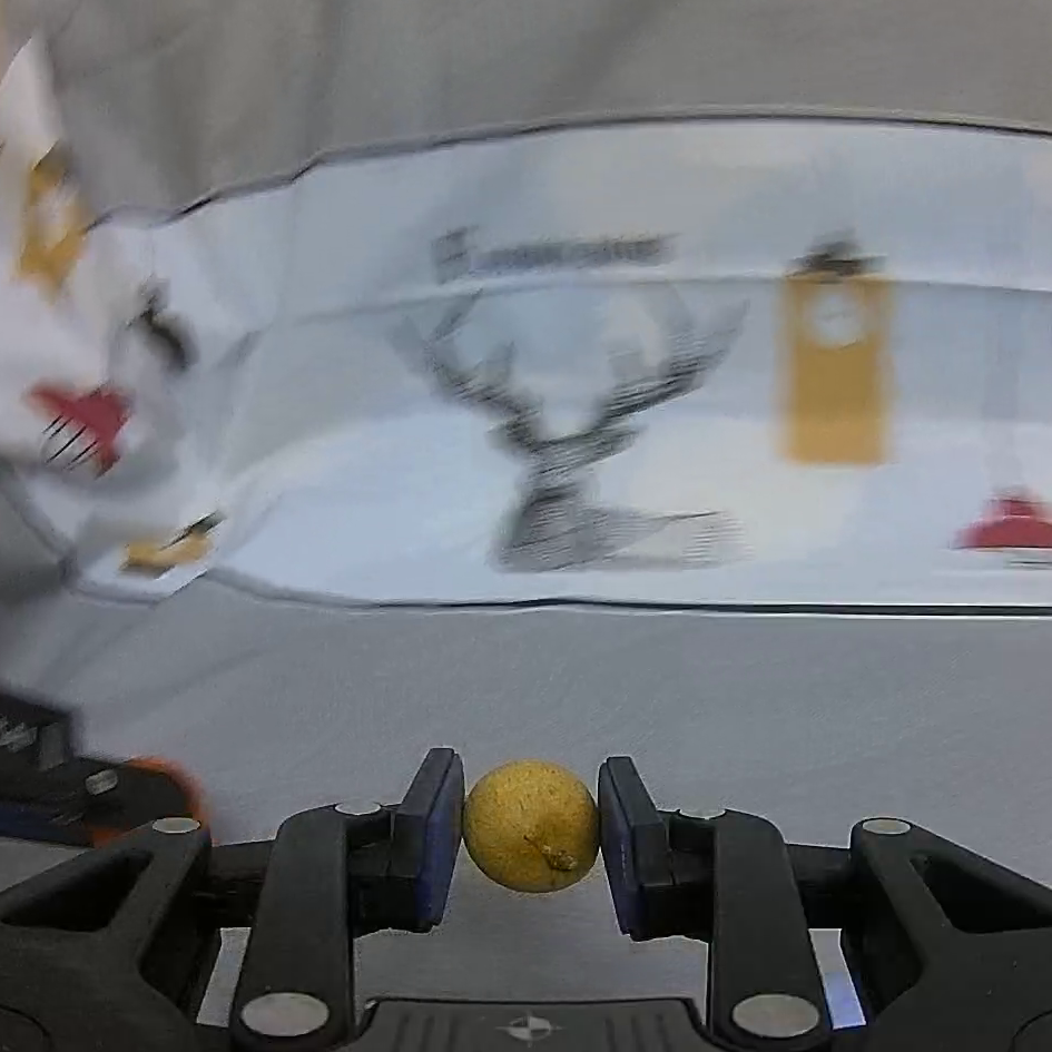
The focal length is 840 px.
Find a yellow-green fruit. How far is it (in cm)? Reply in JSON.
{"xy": [530, 814], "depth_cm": 12.4}
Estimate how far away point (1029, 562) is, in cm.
34.2
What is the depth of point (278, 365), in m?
0.50
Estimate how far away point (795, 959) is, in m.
0.07
